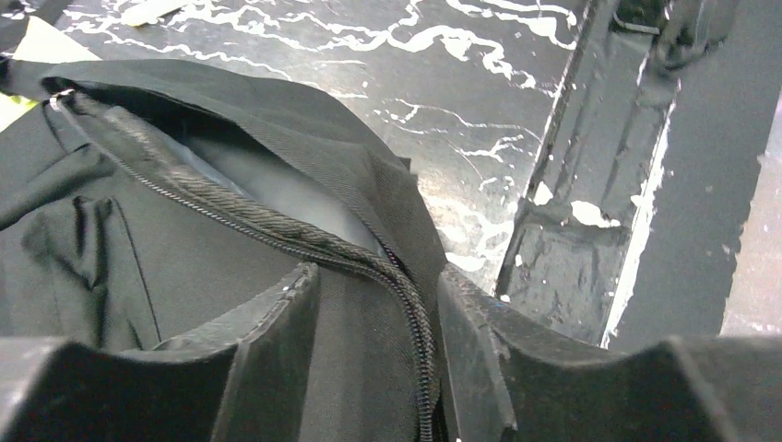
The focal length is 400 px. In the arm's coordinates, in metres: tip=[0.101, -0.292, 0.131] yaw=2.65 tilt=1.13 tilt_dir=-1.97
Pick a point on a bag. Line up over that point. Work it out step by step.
Bag: at (118, 191)
Spot straight below the gripper: (388, 279)
Gap right in the image ≈ -0.182 m
Gap up in the image ≈ 0.062 m
Image right, in the arm's axes = (cos(yaw), sin(yaw)) = (cos(2.65), sin(2.65)) = (-0.882, 0.472)
Image up, in the arm's axes = (-sin(yaw), cos(yaw)) = (-0.472, -0.882)
Move = gap right * image right + gap up * image up = -0.182 * (-0.882, 0.472) + 0.062 * (-0.472, -0.882) = (0.131, -0.141) m
Goal = tip + move = (0.101, -0.292) + (0.131, -0.141) = (0.232, -0.433) m
Length of the move = sqrt(0.131^2 + (-0.141)^2) = 0.192 m
Lined up to begin with (within 0.02 m)? 0.192 >= 0.02, so no
